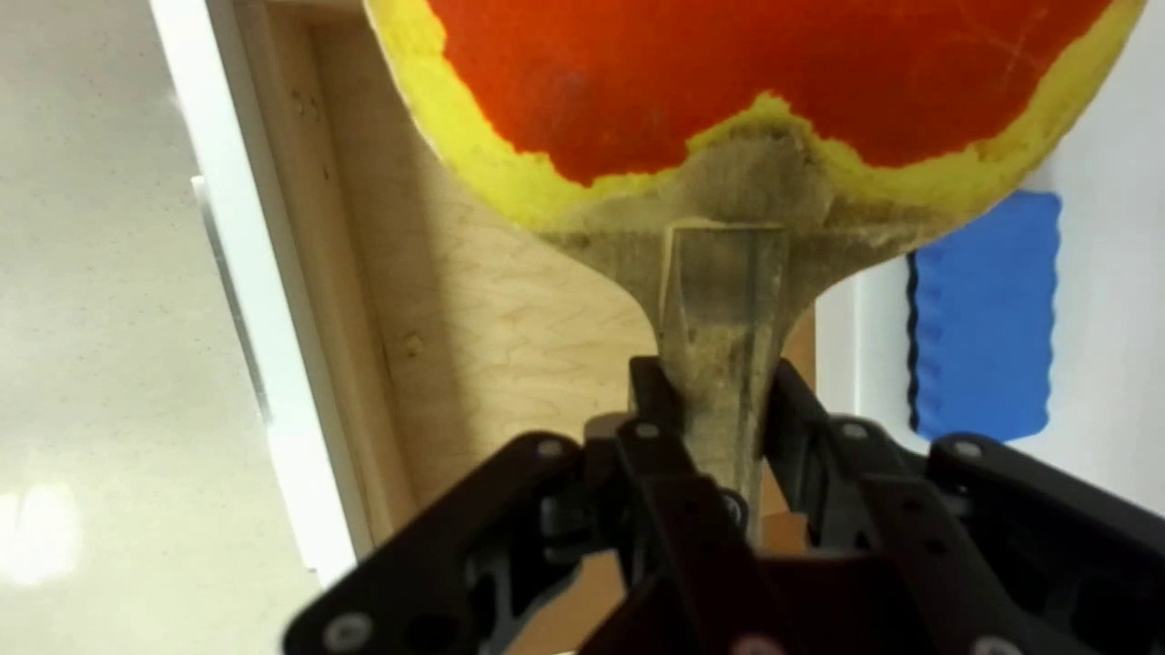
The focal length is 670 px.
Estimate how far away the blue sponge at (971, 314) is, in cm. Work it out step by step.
Physical size ≈ 6.1 cm
Edges: (909, 311), (1054, 318)
Apparent size = sqrt((1054 - 909)^2 + (318 - 311)^2) = 145 px
Distance = focal length * physical size / apparent size = 670 * 6.1 / 145 = 28.2 cm
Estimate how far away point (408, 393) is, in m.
0.427
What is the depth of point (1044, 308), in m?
0.275
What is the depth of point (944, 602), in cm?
7.6
